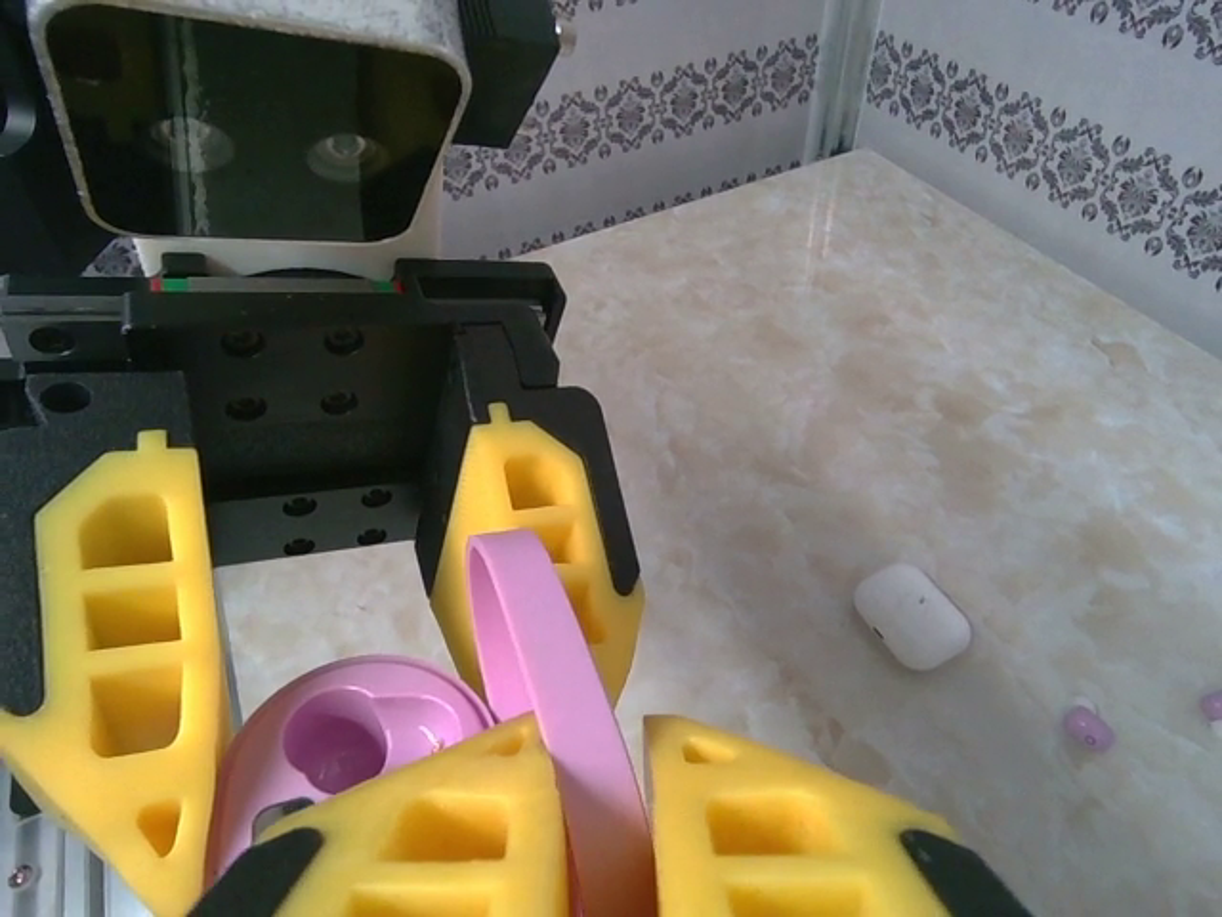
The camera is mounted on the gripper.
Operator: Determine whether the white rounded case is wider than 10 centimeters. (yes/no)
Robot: No
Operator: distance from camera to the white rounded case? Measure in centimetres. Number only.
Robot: 40.4
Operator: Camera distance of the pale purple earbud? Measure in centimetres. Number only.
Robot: 37.3
